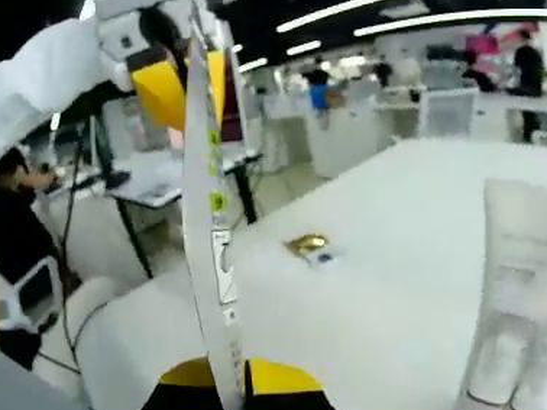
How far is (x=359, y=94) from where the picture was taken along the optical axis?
113.43 inches

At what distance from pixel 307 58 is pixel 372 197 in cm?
436.3

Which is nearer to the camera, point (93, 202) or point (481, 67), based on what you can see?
point (93, 202)

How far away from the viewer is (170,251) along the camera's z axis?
6.730 ft

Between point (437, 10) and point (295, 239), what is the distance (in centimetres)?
436.8

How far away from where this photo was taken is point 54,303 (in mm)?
1226

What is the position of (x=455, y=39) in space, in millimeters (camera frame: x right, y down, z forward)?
(2464, -2175, 3121)

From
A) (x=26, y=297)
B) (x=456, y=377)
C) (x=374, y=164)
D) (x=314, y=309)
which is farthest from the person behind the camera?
(x=26, y=297)

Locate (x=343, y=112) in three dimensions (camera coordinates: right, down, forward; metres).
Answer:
(0.647, -0.837, 2.656)

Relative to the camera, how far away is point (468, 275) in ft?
1.044

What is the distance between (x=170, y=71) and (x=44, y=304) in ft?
5.332

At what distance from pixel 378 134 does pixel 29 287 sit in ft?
8.829

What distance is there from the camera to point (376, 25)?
3.741 m

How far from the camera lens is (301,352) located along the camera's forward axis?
0.282 m

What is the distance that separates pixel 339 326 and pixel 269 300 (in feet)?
0.345

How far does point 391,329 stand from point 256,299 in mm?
178

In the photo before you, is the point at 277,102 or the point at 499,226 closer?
the point at 499,226

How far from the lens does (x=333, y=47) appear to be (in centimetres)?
418.1

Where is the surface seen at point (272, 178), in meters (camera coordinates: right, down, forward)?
(-0.005, -0.299, 3.532)

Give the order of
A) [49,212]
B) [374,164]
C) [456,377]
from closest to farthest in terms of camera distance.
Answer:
[456,377], [374,164], [49,212]

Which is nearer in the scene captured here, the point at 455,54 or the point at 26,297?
the point at 26,297

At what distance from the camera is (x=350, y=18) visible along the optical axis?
382.9cm

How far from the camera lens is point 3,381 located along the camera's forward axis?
164 mm
